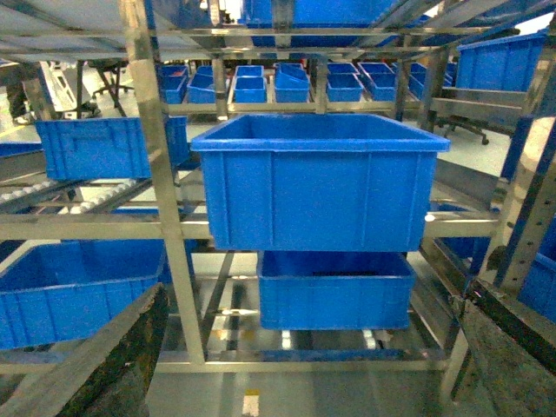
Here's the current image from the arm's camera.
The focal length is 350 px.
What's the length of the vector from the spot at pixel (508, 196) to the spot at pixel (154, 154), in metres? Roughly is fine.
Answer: Roughly 0.66 m
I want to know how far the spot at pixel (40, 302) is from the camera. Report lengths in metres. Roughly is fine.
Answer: Roughly 0.87 m
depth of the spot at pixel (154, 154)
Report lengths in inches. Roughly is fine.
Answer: Roughly 24 in
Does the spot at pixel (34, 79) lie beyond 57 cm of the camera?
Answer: Yes
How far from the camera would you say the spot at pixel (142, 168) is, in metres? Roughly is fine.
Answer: Roughly 0.98 m
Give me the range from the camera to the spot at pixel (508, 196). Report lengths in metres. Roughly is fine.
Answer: Roughly 0.67 m
